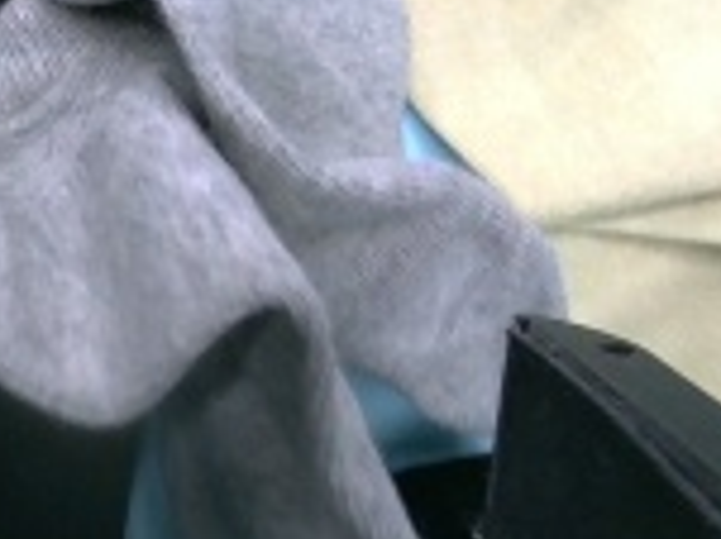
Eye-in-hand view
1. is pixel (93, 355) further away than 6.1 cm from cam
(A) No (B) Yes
(B) Yes
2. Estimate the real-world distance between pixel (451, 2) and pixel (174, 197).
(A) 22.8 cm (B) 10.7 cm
(B) 10.7 cm
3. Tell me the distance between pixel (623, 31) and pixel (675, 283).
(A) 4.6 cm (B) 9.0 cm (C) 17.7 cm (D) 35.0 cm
(A) 4.6 cm
